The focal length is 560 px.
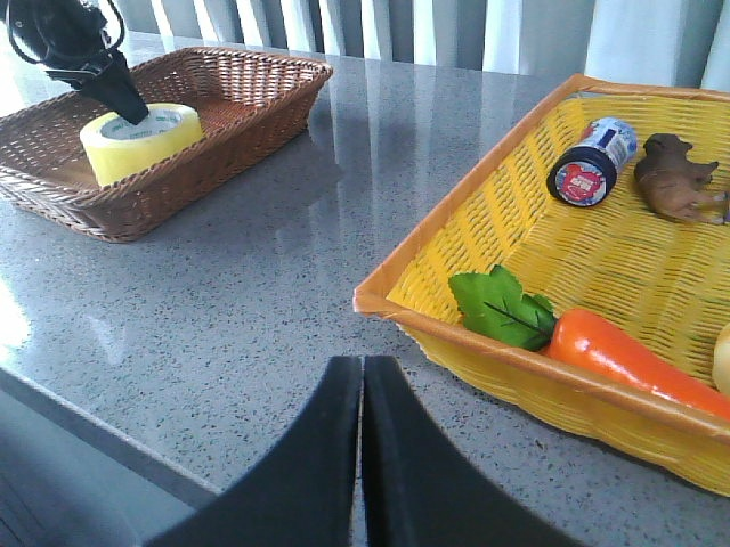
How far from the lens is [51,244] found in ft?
1.667

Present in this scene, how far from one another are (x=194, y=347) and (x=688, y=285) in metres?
0.344

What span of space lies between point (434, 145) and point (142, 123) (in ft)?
1.002

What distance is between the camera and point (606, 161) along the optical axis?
17.49 inches

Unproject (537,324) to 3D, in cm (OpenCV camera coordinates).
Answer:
(10.1, 3.7, 32.1)

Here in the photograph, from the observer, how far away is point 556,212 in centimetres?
47.1

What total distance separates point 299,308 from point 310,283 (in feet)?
0.097

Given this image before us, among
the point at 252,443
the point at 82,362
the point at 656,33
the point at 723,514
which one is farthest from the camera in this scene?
the point at 656,33

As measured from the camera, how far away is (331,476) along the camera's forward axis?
0.234ft

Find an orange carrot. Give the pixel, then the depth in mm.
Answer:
(627, 359), 283 mm

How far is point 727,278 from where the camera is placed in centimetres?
39.3

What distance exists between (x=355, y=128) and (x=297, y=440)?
61.5 centimetres

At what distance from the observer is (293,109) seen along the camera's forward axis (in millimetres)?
616

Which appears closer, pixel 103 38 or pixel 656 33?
pixel 103 38

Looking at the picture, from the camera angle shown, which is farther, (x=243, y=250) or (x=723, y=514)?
(x=243, y=250)

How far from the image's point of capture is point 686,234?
435 millimetres

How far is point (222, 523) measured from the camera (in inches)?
2.40

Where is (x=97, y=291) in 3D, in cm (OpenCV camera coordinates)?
(-21.0, 2.5, 45.1)
